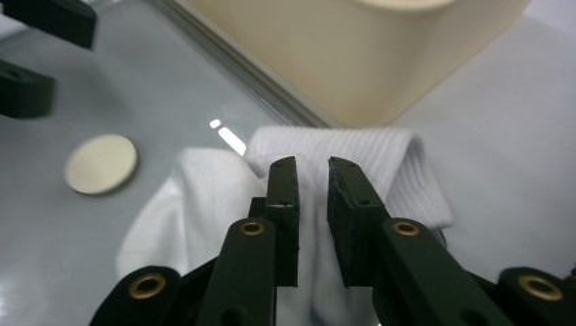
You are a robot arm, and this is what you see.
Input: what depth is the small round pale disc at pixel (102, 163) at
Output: about 150 millimeters
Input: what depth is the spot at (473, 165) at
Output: about 151 millimeters
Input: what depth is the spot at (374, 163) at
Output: about 99 millimeters
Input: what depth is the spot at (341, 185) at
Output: about 83 millimeters
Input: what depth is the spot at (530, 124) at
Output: about 165 millimeters
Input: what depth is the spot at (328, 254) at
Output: about 95 millimeters
